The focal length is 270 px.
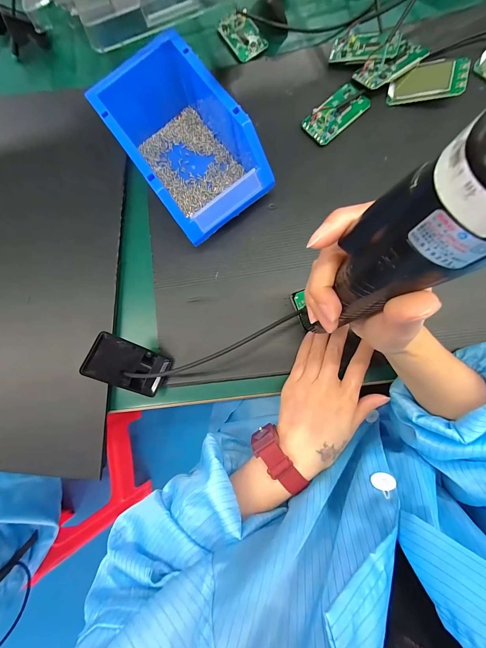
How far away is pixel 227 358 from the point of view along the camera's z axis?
12.60 inches

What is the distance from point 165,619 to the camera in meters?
0.182

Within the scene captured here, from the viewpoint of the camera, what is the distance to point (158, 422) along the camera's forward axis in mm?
1036

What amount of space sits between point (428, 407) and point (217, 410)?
375 millimetres

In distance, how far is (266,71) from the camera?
0.343 m

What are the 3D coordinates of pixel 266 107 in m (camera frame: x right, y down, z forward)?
(0.030, -0.269, 0.336)

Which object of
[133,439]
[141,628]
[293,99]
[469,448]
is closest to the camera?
[141,628]

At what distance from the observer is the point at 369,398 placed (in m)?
0.273

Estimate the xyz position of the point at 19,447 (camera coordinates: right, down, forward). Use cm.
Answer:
(-63.9, 35.4, 77.4)

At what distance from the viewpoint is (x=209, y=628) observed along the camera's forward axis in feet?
0.529

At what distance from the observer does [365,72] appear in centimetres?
31.5

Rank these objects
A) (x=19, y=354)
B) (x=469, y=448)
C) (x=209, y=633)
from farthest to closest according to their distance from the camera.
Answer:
(x=19, y=354)
(x=469, y=448)
(x=209, y=633)

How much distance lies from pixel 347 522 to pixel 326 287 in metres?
0.187

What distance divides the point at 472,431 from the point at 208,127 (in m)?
0.415

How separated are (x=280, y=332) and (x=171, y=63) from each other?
32.2 cm

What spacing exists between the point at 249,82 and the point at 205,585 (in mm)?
514

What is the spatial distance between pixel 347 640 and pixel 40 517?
714mm

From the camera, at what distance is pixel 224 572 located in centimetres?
19.6

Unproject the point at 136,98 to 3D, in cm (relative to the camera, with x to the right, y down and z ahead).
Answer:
(-12.0, -25.5, 30.5)

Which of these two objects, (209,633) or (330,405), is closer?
(209,633)

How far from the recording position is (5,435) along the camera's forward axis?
2.359 feet

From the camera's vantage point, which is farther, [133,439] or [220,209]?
[133,439]
